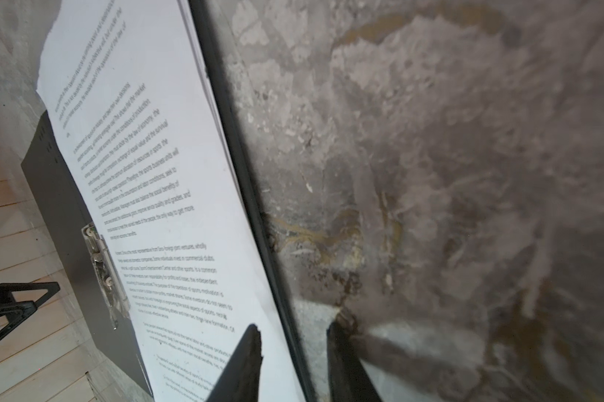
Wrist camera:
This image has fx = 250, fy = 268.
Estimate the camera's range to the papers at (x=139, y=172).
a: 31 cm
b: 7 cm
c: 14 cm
c
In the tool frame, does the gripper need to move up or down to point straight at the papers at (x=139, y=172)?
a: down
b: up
b
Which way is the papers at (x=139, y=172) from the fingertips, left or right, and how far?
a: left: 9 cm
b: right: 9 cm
a
